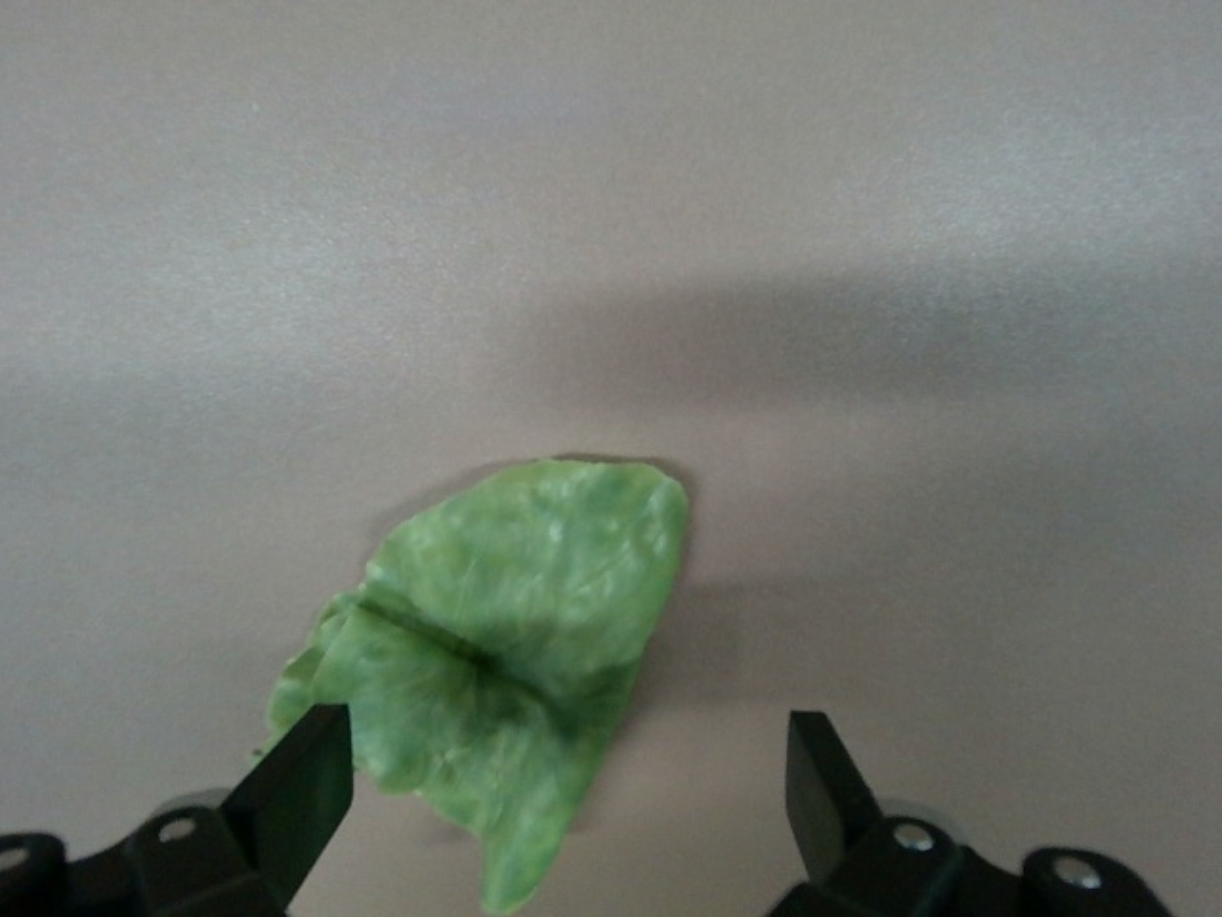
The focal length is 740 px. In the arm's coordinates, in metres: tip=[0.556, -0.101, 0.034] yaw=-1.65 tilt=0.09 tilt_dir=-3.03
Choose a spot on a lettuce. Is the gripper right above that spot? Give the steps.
Lettuce: pixel (493, 640)
Going straight down, the gripper lands at: (574, 700)
Offset right in the picture ≈ -0.021 m
Offset up in the picture ≈ 0.014 m
Picture right, in the arm's axes = (cos(yaw), sin(yaw)) = (cos(-1.65), sin(-1.65)) = (-0.079, -0.997)
Picture up, in the arm's axes = (-sin(yaw), cos(yaw)) = (0.997, -0.079)
Move = offset right · picture right + offset up · picture up = -0.021 · (-0.079, -0.997) + 0.014 · (0.997, -0.079) = (0.016, 0.020) m
Goal = tip + move = (0.556, -0.101) + (0.016, 0.020) = (0.572, -0.081) m
Length of the move = √(0.016² + 0.020²) = 0.026 m
Lined up (within 0.02 m)? 0.026 ≥ 0.02, so no
